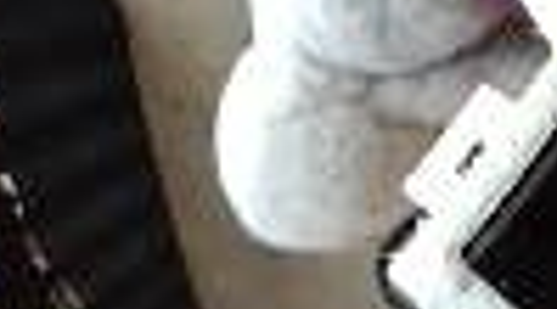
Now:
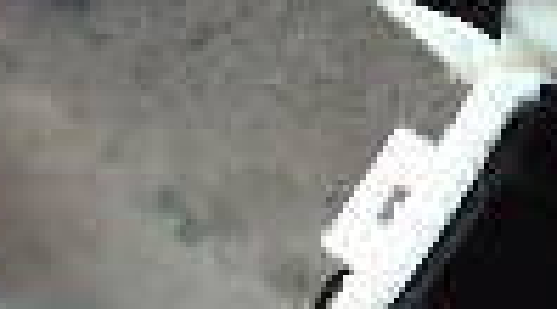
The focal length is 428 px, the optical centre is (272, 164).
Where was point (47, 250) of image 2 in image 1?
out of view
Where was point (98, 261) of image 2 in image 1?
out of view
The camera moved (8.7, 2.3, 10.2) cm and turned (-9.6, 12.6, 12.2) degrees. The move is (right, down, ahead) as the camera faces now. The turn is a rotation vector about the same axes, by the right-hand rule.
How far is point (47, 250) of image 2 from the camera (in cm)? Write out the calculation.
Match in image 1: out of view, so can't triangulate
Depth: about 20.0 cm
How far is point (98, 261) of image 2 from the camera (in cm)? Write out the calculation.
Match in image 1: out of view, so can't triangulate
Depth: about 19.1 cm
